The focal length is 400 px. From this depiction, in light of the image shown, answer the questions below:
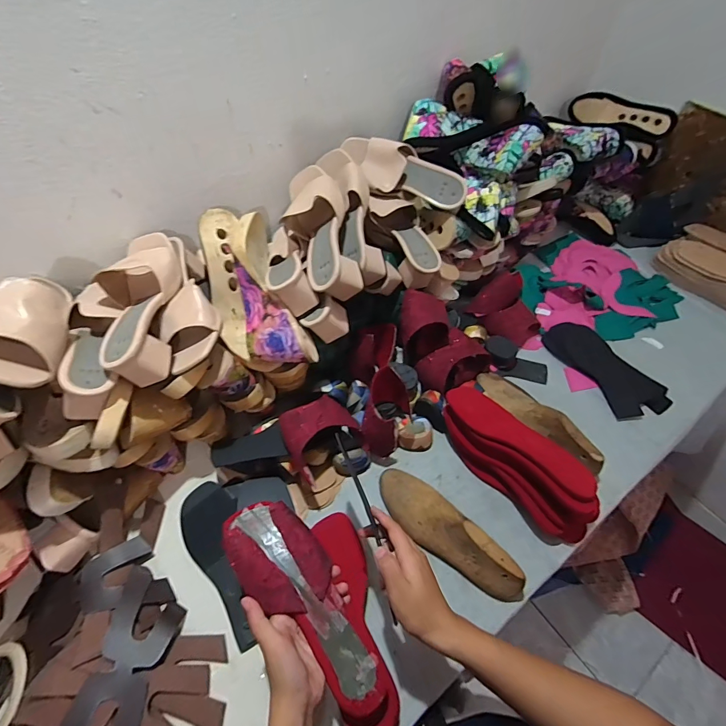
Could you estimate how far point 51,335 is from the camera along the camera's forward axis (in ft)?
1.45

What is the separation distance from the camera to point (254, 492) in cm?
62.1

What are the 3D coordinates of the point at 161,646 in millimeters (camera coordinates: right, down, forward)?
(-253, 355, 501)

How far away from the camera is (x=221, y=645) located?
1.705 ft

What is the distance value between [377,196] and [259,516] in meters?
0.55

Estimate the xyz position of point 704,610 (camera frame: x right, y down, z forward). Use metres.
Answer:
(1.023, 0.742, 1.201)

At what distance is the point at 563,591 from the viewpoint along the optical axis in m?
1.23

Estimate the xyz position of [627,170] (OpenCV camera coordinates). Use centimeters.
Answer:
(62.5, -45.4, 94.6)

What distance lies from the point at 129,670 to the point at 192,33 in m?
0.77

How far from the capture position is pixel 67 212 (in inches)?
20.49

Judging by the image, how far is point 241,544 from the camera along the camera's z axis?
1.445 feet

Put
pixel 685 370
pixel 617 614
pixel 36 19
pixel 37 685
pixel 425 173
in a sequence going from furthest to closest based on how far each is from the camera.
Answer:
pixel 617 614
pixel 685 370
pixel 425 173
pixel 37 685
pixel 36 19

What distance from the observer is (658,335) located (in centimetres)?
84.0

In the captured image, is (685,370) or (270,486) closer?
(270,486)

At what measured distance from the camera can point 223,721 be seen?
18.69 inches

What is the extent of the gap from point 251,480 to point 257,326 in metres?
0.25

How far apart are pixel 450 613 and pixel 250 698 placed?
0.951ft

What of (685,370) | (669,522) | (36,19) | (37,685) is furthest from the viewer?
(669,522)

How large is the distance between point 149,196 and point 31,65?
0.582 feet

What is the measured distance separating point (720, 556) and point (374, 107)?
165.9 centimetres

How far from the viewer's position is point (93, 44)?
1.420ft

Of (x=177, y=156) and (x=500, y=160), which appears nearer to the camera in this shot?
(x=177, y=156)

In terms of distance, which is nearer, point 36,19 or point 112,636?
point 36,19
